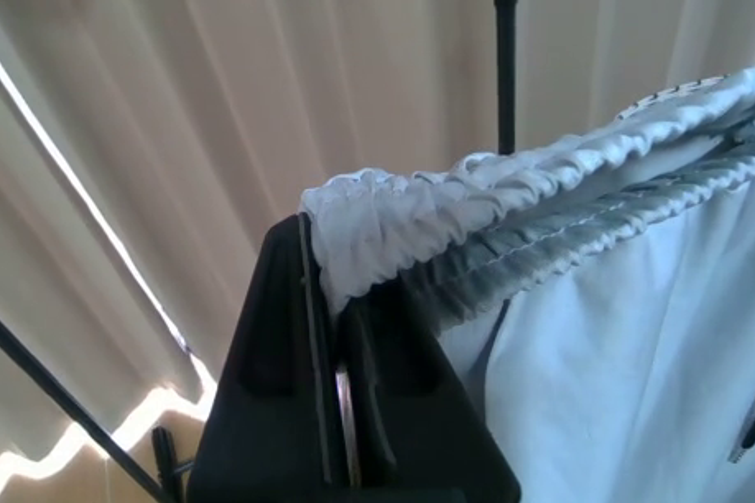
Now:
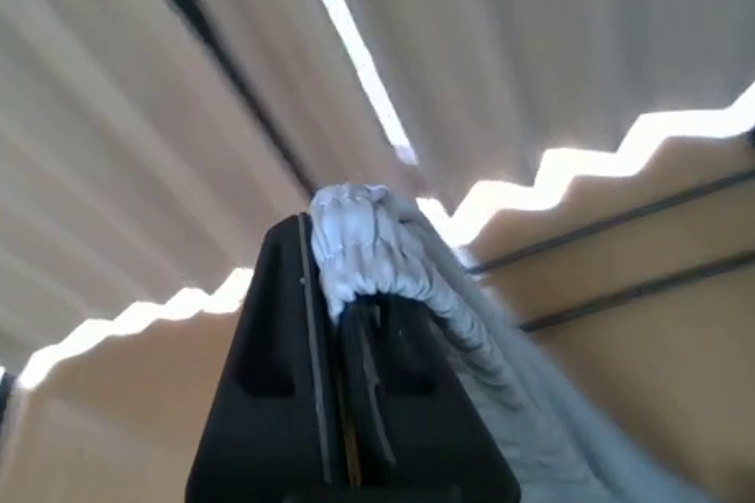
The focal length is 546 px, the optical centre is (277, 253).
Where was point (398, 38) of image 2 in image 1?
[153, 226]
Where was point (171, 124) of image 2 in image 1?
out of view
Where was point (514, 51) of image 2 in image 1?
[260, 239]
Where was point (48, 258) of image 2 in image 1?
out of view
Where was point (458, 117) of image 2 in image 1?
[218, 293]
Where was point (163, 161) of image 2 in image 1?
out of view
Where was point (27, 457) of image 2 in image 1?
out of view
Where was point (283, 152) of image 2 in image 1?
[15, 355]
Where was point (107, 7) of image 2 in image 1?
out of view
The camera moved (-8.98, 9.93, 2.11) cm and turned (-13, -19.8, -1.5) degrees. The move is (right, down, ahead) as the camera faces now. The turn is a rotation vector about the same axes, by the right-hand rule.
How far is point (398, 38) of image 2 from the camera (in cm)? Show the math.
In image 1: (153, 226)
Lens distortion: small
Corrected for the turn = (153, 226) rotated by (13, 19.8, 1.5) degrees = (346, 98)
Shift in y = 98 - 38 = 60 px
Pixels from centre = 98 - 253 = -155 px
Depth = (focal length · move down - pixels from centre · move ahead) / shift = (546 · 9.93 - (-155) · 2.11) / 60 = (5421.78 - (-327.05)) / 60 = 5748.83 / 60 = 95.8 cm
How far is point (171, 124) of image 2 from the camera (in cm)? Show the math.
In image 1: out of view, so can't triangulate
Depth ≈ 105.3 cm
